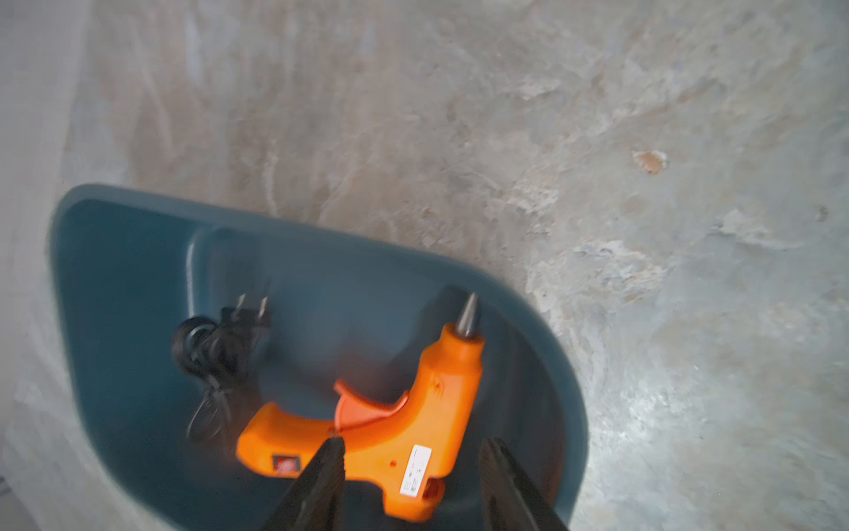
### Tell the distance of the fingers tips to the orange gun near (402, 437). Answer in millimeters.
48

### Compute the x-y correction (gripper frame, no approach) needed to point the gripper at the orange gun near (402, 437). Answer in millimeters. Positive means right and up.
(-5, -36)

